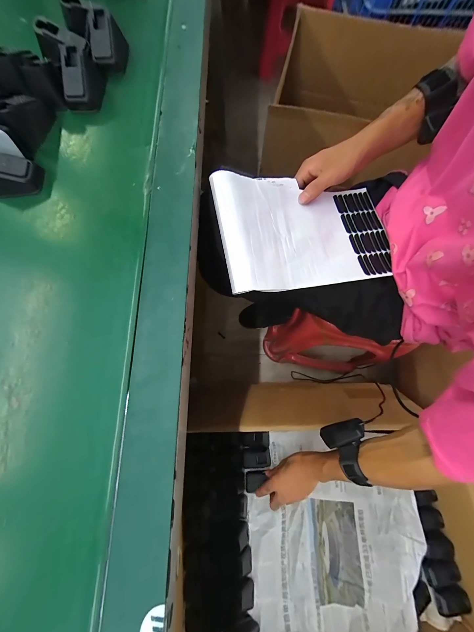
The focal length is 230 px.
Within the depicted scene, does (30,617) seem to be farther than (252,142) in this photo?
No

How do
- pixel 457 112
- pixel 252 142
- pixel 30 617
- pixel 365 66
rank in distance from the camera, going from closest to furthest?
pixel 457 112 → pixel 30 617 → pixel 365 66 → pixel 252 142

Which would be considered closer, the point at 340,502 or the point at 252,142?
the point at 340,502

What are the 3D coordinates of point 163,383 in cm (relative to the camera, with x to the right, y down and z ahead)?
(-8.0, 7.4, 25.3)

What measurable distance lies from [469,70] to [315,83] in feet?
2.421

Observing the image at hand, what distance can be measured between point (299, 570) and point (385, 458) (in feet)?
1.168

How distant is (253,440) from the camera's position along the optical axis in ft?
1.852

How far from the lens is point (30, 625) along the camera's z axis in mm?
706

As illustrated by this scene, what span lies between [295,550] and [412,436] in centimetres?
38.2

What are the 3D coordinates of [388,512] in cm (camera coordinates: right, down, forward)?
(32.5, 42.2, 49.9)

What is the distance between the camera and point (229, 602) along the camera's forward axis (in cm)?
44.0

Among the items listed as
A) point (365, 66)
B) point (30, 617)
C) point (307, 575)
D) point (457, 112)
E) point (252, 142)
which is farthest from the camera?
point (252, 142)

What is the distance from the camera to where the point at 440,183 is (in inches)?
11.68

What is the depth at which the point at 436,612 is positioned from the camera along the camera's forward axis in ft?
1.579

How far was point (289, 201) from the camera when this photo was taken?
1.195 feet

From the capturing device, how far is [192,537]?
0.504m

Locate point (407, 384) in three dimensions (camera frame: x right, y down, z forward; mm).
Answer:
(542, 218, 743)

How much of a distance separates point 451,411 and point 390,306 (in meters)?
0.154

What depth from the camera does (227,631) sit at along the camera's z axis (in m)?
0.418

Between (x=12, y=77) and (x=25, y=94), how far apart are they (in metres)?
0.019

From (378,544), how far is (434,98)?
781 millimetres

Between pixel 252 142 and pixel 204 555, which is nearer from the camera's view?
pixel 204 555

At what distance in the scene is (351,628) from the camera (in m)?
0.435
